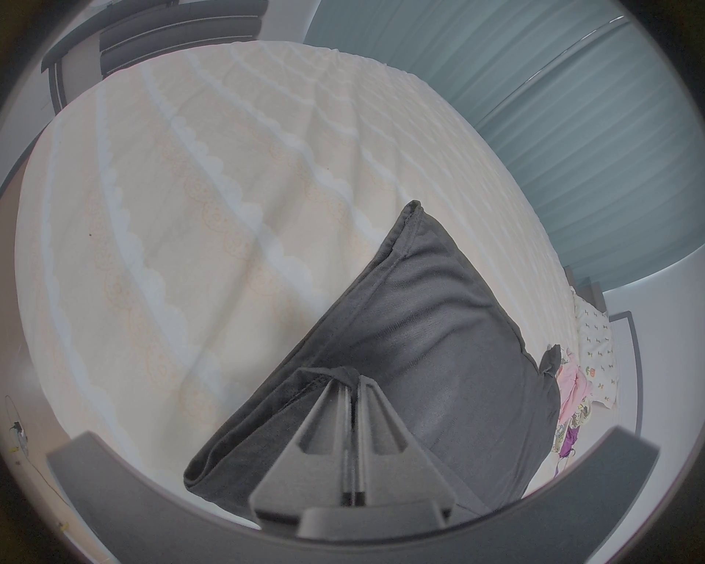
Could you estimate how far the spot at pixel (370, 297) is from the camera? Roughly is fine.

13 cm

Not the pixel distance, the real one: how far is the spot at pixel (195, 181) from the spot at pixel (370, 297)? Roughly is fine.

15 cm

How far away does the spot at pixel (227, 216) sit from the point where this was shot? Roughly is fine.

11 cm

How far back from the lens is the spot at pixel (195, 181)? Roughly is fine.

10 cm

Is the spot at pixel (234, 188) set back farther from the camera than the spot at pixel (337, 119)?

No

